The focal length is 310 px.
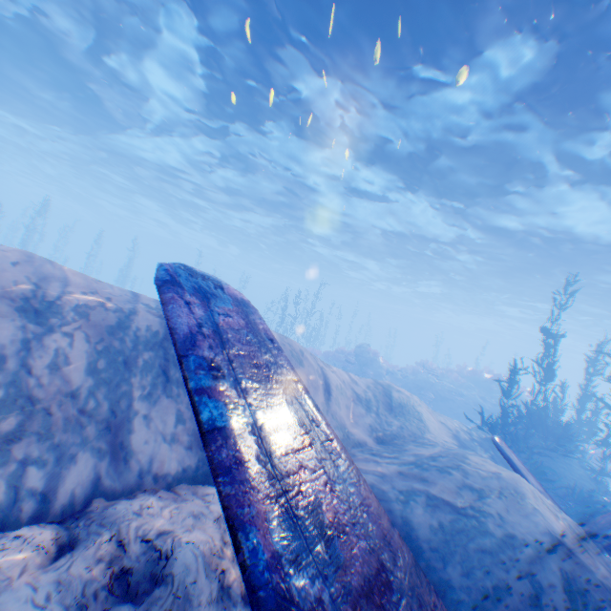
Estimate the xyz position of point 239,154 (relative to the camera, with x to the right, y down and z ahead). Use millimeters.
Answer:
(-4160, -9488, 19156)

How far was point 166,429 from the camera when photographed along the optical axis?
4637 mm

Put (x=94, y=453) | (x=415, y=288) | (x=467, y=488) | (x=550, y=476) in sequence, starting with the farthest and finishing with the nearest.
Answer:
(x=415, y=288)
(x=550, y=476)
(x=467, y=488)
(x=94, y=453)

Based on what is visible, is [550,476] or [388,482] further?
[550,476]

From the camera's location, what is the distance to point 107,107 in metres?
18.3

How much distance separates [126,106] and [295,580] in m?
22.8

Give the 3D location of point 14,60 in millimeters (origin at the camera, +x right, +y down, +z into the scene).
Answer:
(-15582, -13126, 16375)

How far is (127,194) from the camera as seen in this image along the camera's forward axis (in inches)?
1471

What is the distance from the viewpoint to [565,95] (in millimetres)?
9406

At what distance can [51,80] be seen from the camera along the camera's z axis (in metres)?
17.3

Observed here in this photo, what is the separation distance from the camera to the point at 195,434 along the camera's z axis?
4844 mm

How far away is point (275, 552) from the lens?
2322mm

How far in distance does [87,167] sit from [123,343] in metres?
36.1

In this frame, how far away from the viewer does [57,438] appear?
150 inches

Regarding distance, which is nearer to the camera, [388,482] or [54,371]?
[54,371]

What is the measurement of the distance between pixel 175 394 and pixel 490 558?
16.7 feet

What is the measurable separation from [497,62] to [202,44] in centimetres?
1029

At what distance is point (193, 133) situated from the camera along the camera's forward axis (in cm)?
1830

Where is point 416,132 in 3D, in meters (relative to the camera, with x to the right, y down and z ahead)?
(4.65, -7.24, 12.77)

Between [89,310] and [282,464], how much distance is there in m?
4.13

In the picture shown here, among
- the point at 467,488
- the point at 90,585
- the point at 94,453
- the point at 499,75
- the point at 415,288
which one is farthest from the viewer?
the point at 415,288

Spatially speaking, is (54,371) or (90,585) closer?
(90,585)

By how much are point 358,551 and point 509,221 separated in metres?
19.6
